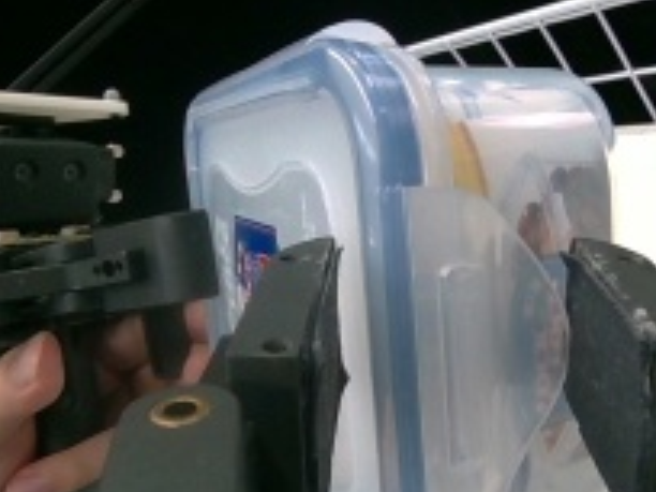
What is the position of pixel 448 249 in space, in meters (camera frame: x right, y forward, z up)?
(0.017, 0.095, 0.000)

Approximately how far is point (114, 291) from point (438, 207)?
129mm

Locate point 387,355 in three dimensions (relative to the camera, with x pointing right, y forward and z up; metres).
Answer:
(0.008, 0.094, -0.015)

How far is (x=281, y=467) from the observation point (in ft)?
0.25

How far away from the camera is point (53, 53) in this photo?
1.12 meters

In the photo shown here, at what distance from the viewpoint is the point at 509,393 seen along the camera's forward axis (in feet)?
0.34

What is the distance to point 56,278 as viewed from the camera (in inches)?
7.88

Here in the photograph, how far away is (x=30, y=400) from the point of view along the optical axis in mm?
217

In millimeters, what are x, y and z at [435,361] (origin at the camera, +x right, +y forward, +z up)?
(15, 94, -16)

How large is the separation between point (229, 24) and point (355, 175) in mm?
1190

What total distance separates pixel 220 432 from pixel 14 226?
0.707 ft

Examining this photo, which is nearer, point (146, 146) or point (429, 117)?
point (429, 117)

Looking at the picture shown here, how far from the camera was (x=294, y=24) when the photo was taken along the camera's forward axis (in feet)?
4.16

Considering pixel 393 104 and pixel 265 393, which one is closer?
pixel 265 393

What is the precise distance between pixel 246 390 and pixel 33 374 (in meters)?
0.16

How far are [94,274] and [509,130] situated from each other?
0.13 m

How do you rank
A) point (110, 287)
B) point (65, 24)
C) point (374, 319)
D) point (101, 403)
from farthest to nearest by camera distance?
point (65, 24) → point (101, 403) → point (110, 287) → point (374, 319)

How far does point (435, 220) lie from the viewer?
0.09 metres

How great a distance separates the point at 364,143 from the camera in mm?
95

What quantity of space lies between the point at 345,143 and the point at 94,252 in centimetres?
11.9

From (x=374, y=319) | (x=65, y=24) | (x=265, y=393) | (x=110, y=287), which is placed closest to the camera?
(x=265, y=393)

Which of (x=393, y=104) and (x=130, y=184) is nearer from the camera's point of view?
(x=393, y=104)

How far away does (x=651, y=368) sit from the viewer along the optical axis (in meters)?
0.07
